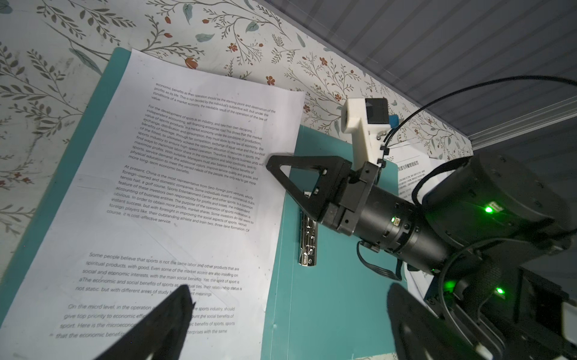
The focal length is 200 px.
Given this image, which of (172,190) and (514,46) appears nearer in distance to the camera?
(172,190)

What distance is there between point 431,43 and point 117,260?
64.4cm

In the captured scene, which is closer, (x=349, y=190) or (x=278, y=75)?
(x=349, y=190)

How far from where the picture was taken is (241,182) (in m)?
0.26

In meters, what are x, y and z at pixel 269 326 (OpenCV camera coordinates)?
(-0.022, 0.160, 0.235)

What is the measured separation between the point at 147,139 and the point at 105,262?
121mm

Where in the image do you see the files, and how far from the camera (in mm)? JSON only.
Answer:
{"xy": [187, 187], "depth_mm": 232}

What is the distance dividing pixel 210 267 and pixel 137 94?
0.665 ft

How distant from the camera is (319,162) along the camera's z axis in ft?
0.70

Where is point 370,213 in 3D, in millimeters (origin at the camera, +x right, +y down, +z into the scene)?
(78, 30, 193)

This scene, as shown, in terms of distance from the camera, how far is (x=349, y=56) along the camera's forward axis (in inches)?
19.44

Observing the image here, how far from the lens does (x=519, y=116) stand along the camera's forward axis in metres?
0.61

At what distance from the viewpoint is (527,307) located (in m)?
0.16

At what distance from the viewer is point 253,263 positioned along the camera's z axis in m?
0.24

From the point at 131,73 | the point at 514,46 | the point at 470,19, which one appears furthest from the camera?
the point at 514,46

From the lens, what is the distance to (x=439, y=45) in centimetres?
44.7

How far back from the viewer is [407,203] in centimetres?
20.4

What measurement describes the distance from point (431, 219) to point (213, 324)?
232 mm
